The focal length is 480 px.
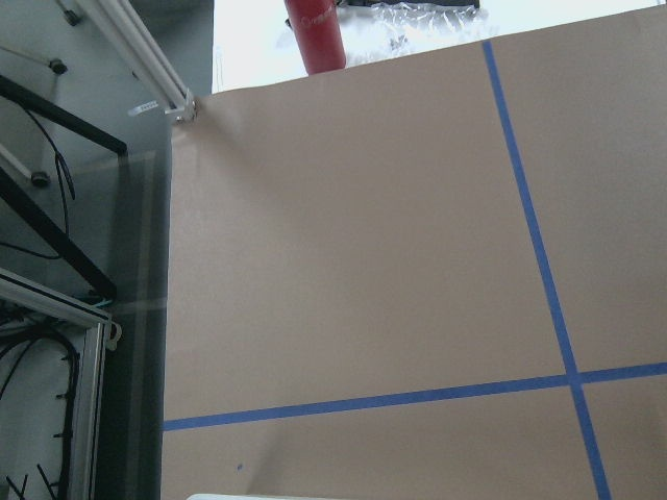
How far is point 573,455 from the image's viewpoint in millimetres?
410

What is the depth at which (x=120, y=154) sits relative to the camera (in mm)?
1694

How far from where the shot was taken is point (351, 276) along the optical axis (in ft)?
1.65

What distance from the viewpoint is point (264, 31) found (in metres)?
0.76

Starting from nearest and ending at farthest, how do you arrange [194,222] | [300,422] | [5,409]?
[300,422]
[194,222]
[5,409]

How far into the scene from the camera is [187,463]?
46.6 centimetres

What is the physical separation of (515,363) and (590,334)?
0.07 metres

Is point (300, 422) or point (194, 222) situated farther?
point (194, 222)

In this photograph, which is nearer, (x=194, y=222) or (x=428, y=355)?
(x=428, y=355)

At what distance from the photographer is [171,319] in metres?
0.52

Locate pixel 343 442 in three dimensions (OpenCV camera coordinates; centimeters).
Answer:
(0.9, 17.5, 44.8)

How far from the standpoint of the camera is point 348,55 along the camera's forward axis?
2.418 ft

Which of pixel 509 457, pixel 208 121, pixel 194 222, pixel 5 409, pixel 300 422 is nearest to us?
pixel 509 457

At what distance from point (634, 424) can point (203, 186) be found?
1.628 feet

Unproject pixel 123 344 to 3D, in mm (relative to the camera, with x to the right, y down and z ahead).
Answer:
(-624, 271, 1436)

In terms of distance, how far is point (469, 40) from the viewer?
702mm

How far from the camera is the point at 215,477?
45.7 cm

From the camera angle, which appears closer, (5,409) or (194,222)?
(194,222)

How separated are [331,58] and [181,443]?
535mm

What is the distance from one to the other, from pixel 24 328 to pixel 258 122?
1154 mm

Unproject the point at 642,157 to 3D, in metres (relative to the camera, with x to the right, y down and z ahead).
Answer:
(0.314, -0.097, 0.492)

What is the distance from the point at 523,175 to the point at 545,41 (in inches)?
7.13

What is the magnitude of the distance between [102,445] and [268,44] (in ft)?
3.82
